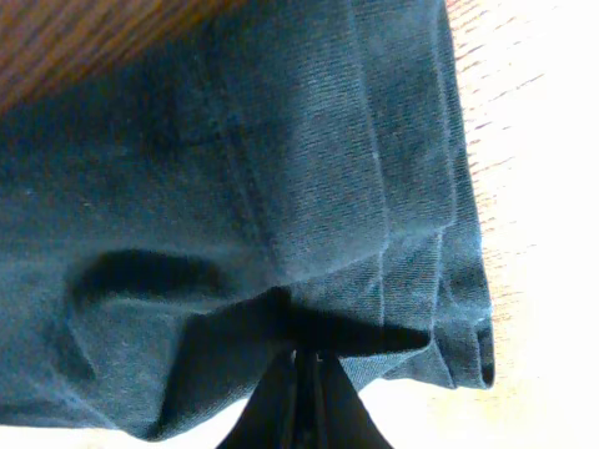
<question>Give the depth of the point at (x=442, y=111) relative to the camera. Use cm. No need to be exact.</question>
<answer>Around 7 cm.</answer>
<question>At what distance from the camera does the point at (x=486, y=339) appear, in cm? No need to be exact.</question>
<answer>Roughly 12 cm from the viewpoint.</answer>
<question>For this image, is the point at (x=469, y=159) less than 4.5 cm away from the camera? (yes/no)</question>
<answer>No.</answer>
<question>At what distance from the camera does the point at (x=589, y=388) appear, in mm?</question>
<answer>Estimated at 138 mm.</answer>
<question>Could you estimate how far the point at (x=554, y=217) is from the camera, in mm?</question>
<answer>Maybe 90 mm.</answer>
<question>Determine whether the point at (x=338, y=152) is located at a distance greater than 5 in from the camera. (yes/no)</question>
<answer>No.</answer>
